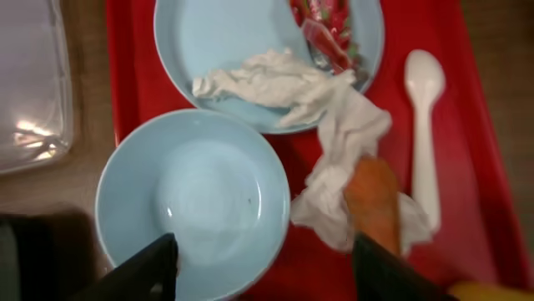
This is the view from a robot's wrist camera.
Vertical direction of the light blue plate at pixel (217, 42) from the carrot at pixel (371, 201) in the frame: up
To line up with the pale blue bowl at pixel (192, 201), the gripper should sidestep left.
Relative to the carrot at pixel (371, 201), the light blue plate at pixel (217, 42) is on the left in the image.
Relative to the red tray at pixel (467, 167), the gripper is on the left.
